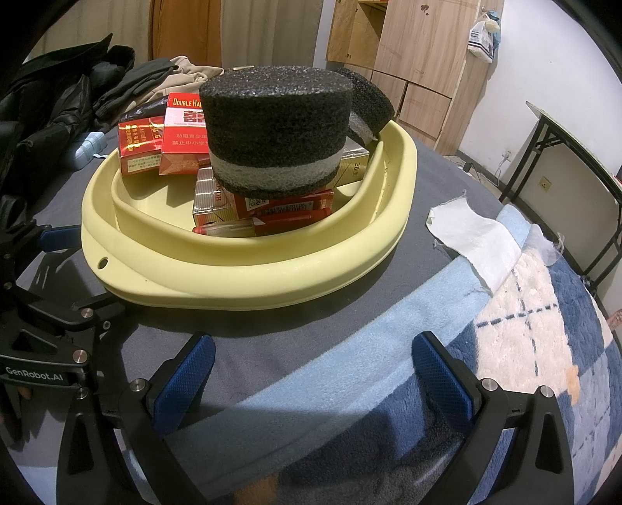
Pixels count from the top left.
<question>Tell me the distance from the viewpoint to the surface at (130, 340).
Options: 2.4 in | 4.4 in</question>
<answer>4.4 in</answer>
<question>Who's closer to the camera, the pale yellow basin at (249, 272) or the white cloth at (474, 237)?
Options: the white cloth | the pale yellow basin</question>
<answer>the pale yellow basin</answer>
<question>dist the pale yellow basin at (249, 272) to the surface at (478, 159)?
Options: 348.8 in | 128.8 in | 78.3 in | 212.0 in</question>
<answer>78.3 in</answer>
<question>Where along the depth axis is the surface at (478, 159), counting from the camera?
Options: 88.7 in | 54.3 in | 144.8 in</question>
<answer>54.3 in</answer>
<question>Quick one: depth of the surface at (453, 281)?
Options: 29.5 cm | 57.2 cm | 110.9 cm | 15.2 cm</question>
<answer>15.2 cm</answer>
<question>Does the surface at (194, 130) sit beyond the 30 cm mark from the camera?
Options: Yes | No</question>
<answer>No</answer>
